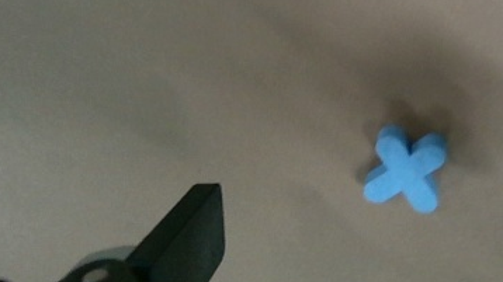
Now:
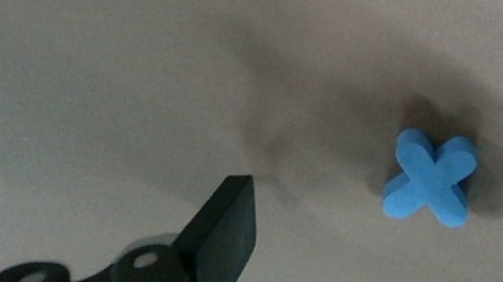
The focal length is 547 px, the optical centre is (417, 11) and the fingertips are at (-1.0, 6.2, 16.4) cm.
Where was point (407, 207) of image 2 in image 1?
[385, 193]
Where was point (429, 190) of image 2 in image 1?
[404, 179]
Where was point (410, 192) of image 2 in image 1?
[388, 180]
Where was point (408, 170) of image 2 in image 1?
[386, 160]
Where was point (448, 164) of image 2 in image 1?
[421, 158]
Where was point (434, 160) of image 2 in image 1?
[409, 153]
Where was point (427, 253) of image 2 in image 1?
[402, 236]
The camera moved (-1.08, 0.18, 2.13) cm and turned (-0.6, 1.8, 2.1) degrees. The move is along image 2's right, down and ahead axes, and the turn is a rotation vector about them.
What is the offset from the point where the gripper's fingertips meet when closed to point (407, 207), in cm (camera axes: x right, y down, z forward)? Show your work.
Same point in image 1: (385, 193)
Lens distortion: small
With the camera's turn undone = (385, 193) rotated by (0.6, -1.8, -2.1) degrees = (374, 188)
Disparity in x = 374 - 407 = -33 px
Pixels from centre = 374 - 417 = -43 px
Depth = (focal length * move right - pixels from centre * move ahead) / disparity = (547 * (-1.08) - (-43) * 2.13) / (-33) = (-590.76 - (-91.59)) / (-33) = -499.17 / (-33) = 15.1 cm
Right of the camera = (x - centre x) * depth / focal length = (407 - 417) * 15.1 / 547 = -0.3 cm
Down from the camera = (y - centre y) * depth / focal length = (207 - 11) * 15.1 / 547 = 5.4 cm
From the fingertips = (right, down, depth) - fingertips = (-0.3, 5.4, 15.1) - (-1.0, 6.2, 16.4) = (0.7, -0.8, -1.3) cm
Between the fingers? yes
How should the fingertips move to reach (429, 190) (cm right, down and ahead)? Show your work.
Same point in image 1: (404, 179)
Lens distortion: small
With the camera's turn undone = (404, 179) rotated by (0.6, -1.8, -2.1) degrees = (393, 174)
Disparity in x = 393 - 429 = -36 px
Pixels from centre = 393 - 417 = -24 px
Depth = (focal length * move right - pixels from centre * move ahead) / disparity = (547 * (-1.08) - (-24) * 2.13) / (-36) = (-590.76 - (-51.12)) / (-36) = -539.64 / (-36) = 15.0 cm
Right of the camera = (x - centre x) * depth / focal length = (429 - 417) * 15.0 / 547 = 0.3 cm
Down from the camera = (y - centre y) * depth / focal length = (190 - 11) * 15.0 / 547 = 4.9 cm
From the fingertips = (right, down, depth) - fingertips = (0.3, 4.9, 15.0) - (-1.0, 6.2, 16.4) = (1.3, -1.3, -1.4) cm
Between the fingers? maybe
